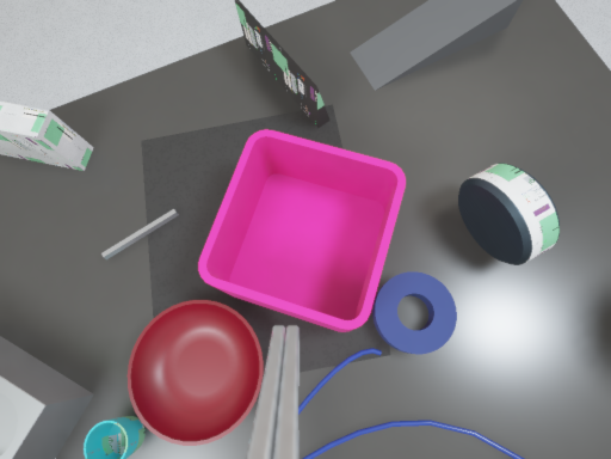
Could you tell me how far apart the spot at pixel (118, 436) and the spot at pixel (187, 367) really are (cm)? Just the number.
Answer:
8.0
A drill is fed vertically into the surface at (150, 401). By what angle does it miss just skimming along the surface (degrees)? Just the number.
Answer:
43
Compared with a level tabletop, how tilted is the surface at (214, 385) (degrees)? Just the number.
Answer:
0
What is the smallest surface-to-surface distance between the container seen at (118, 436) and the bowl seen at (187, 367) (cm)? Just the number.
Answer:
1.0
